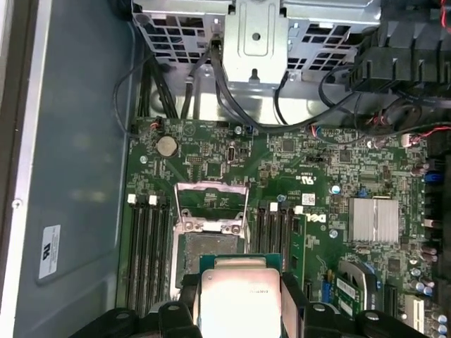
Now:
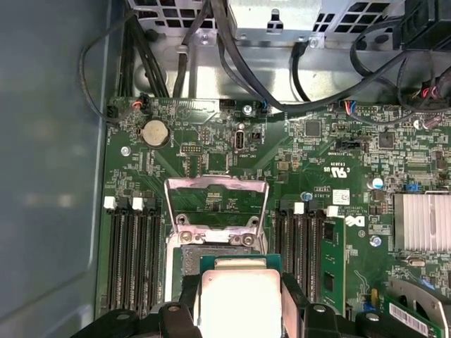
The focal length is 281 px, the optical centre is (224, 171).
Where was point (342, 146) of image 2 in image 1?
[310, 160]
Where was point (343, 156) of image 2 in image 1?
[311, 168]
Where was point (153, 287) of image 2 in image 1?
[162, 264]
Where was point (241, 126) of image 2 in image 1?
[232, 143]
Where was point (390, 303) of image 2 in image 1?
[337, 278]
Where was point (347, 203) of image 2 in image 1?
[313, 204]
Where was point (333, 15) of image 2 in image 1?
[306, 59]
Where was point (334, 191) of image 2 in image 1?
[303, 194]
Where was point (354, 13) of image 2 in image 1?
[321, 58]
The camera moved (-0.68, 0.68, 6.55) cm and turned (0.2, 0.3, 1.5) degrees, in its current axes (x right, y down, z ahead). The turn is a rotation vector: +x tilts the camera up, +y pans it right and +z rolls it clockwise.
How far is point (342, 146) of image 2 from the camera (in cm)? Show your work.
Match in image 1: (310, 160)
Lens distortion: small
With the camera's turn undone = (310, 160) rotated by (-0.2, -0.3, -1.5) degrees = (308, 159)
Disparity in x = 308 − 342 = -34 px
Pixels from centre = 308 − 224 = 84 px
Depth = (focal length × move right − pixels from centre × move ahead) ÷ disparity = (281 × (-0.68) − 84 × 6.55) ÷ (-34) = (-191.08 − 550.2) ÷ (-34) = -741.28 ÷ (-34) = 21.8 cm
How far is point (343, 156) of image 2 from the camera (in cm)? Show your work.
Match in image 1: (311, 168)
Lens distortion: small
With the camera's turn undone = (311, 168) rotated by (-0.2, -0.3, -1.5) degrees = (309, 167)
Disparity in x = 309 − 343 = -34 px
Pixels from centre = 309 − 224 = 85 px
Depth = (focal length × move right − pixels from centre × move ahead) ÷ disparity = (281 × (-0.68) − 85 × 6.55) ÷ (-34) = (-191.08 − 556.75) ÷ (-34) = -747.83 ÷ (-34) = 22.0 cm
